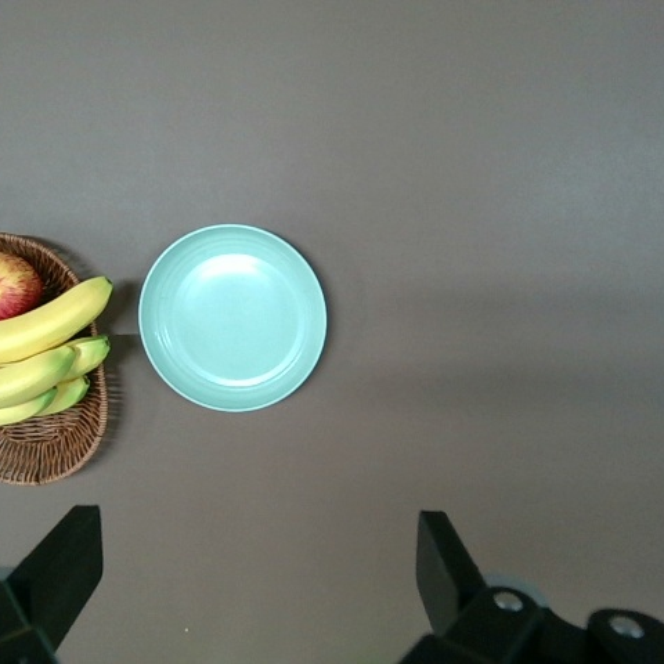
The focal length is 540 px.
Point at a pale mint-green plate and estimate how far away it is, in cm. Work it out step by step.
Position in the image: (233, 311)
Endpoints: (232, 224), (232, 411)
Apparent size = 411 - 224 = 187 px
Physical size: about 19.9 cm
Distance from the camera = focal length * physical size / apparent size = 540 * 19.9 / 187 = 57.5 cm
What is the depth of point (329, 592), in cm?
63.9
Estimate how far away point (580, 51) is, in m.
0.52
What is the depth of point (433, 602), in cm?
13.3
